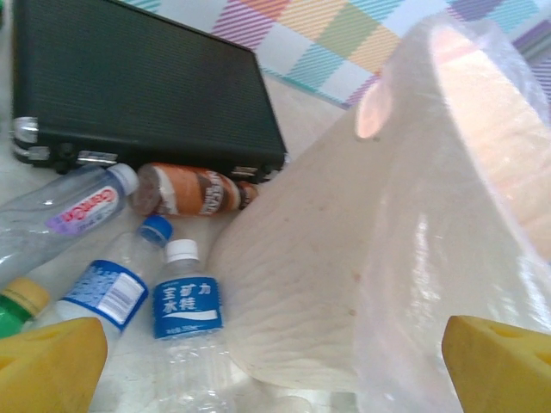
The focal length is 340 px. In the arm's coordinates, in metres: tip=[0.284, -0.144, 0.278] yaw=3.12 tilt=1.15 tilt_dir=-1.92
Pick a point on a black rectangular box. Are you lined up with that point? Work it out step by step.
Black rectangular box: at (138, 86)
Going straight down, the gripper lands at: (99, 393)
Error right in the picture ≈ -0.039 m, after correcting for the viewing angle (in raw pixels, the point is right of the landing spot)
Error up in the picture ≈ 0.277 m
Picture right, in the arm's axes = (cos(yaw), sin(yaw)) = (cos(3.12), sin(3.12)) = (-1.000, 0.022)
Picture up, in the arm's axes = (-sin(yaw), cos(yaw)) = (-0.022, -1.000)
Move = error right × picture right + error up × picture up = -0.039 × (-1.000, 0.022) + 0.277 × (-0.022, -1.000) = (0.033, -0.278) m
Target = tip + move = (0.284, -0.144) + (0.033, -0.278) = (0.317, -0.422) m
Length of the move = √(0.033² + (-0.278)²) = 0.280 m
Lined up (within 0.02 m)? 0.280 ≥ 0.02, so no
